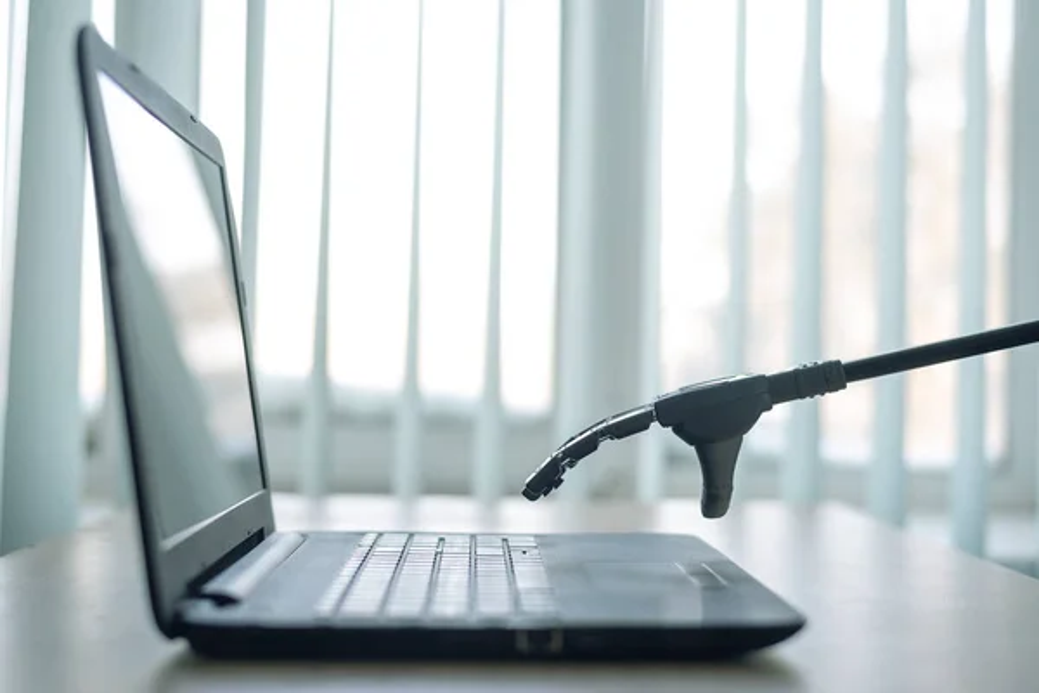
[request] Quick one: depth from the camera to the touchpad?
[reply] Estimated at 0.725 meters.
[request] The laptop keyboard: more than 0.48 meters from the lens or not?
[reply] Yes
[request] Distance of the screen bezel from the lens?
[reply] 0.623 meters.
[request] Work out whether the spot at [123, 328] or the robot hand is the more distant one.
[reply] Farther: the robot hand
